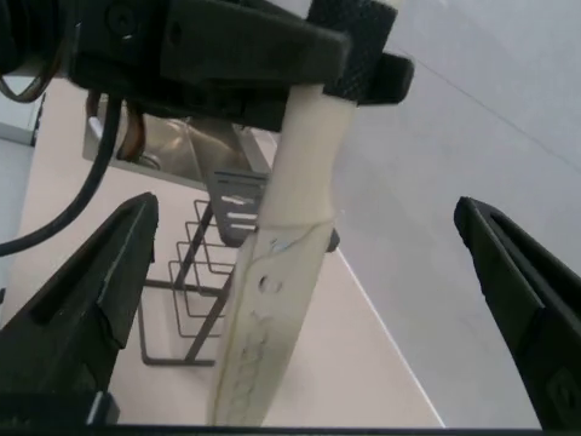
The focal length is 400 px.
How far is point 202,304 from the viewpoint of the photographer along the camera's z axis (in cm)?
55.9

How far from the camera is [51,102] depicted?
743 millimetres

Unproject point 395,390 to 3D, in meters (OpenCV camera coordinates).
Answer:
(0.168, 0.278, 0.637)

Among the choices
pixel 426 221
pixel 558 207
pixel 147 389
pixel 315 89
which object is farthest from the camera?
pixel 426 221

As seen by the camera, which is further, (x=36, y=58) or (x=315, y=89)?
(x=36, y=58)

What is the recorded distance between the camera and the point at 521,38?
576 millimetres

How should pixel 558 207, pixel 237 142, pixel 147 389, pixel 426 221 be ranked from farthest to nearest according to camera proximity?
pixel 237 142, pixel 426 221, pixel 558 207, pixel 147 389

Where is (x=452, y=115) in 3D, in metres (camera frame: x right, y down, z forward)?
(0.278, -0.176, 0.684)

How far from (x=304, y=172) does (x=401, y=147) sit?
68.4 cm

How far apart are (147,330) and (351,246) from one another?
44.6cm

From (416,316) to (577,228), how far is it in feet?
0.86

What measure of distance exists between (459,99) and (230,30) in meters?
0.65

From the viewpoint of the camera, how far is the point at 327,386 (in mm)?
583

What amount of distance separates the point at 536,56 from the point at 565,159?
15.3 centimetres

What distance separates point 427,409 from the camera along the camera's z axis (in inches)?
23.69

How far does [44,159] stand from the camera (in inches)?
23.74

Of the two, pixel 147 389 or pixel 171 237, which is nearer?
pixel 147 389

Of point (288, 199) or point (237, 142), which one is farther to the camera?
point (237, 142)

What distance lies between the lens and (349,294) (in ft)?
2.49

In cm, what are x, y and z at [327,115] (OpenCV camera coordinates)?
(1.0, -2.8, 10.9)

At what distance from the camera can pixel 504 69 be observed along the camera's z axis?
0.60 meters

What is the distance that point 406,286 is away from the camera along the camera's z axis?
0.68 metres

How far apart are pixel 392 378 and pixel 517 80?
1.641ft
